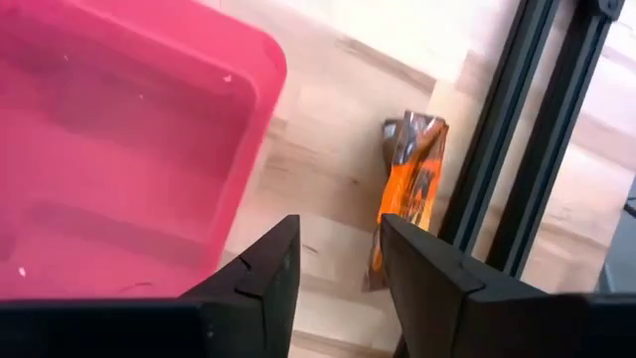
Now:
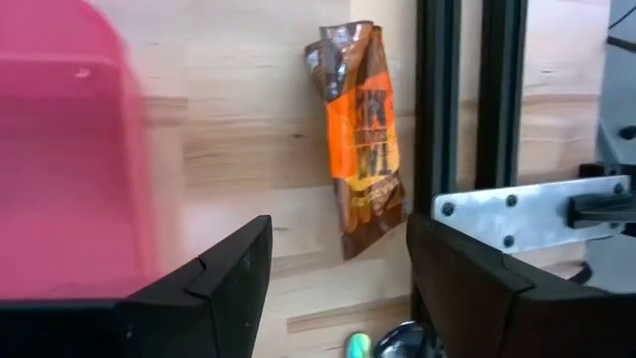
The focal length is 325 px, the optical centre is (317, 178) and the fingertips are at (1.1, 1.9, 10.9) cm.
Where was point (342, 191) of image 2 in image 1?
[378, 235]
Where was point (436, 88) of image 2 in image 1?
[475, 186]
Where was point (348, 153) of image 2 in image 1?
[394, 209]
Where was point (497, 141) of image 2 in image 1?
[510, 247]
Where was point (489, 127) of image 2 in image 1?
[507, 233]
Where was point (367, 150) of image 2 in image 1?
[405, 214]
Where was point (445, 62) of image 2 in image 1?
[488, 170]
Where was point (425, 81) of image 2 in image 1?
[467, 179]
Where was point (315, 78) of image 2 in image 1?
[386, 144]
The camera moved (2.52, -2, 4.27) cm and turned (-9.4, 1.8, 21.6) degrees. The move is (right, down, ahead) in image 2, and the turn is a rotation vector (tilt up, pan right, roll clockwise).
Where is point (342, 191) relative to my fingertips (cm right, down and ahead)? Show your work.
Same point in image 1: (378, 235)
Lens distortion: small
Without the rotation = (378, 235) rotated by (9.4, -1.8, -21.6) degrees = (374, 158)
Disparity in y = 158 - 191 = -33 px
Pixels from centre = 158 - 178 = -20 px
Depth = (focal length × move down - pixels from centre × move ahead) / disparity = (325 × (-2) - (-20) × 4.27) / (-33) = (-650 - (-85.4)) / (-33) = -564.6 / (-33) = 17.1 cm
Right of the camera = (x - centre x) × depth / focal length = (342 - 317) × 17.1 / 325 = 1.3 cm
Down from the camera = (y - centre y) × depth / focal length = (191 - 178) × 17.1 / 325 = 0.7 cm
From the fingertips = (right, down, depth) - fingertips = (1.3, 0.7, 17.1) - (1.1, 1.9, 10.9) = (0.2, -1.2, 6.2) cm
Between the fingers? no
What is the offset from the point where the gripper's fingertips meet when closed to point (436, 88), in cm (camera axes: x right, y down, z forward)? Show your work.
Same point in image 1: (475, 186)
Lens distortion: small
Without the rotation = (475, 186) rotated by (9.4, -1.8, -21.6) degrees = (448, 76)
Disparity in x = 448 - 436 = 12 px
Pixels from centre = 448 - 317 = 131 px
Depth = (focal length × move right - pixels from centre × move ahead) / disparity = (325 × 2.52 - 131 × 4.27) / 12 = (819 - 559.37) / 12 = 259.63 / 12 = 21.6 cm
Right of the camera = (x - centre x) × depth / focal length = (436 - 317) × 21.6 / 325 = 7.9 cm
Down from the camera = (y - centre y) × depth / focal length = (88 - 178) × 21.6 / 325 = -6.0 cm
From the fingertips = (right, down, depth) - fingertips = (7.9, -6.0, 21.6) - (1.1, 1.9, 10.9) = (6.8, -7.9, 10.7) cm
Between the fingers? no
